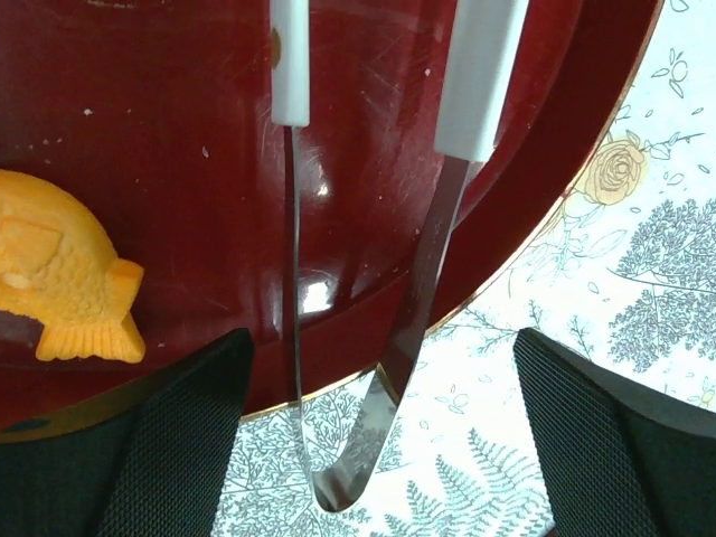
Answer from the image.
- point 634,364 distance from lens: 23.1 cm
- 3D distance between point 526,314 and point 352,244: 8.6 cm
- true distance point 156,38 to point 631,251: 19.5 cm
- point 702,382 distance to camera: 25.2 cm
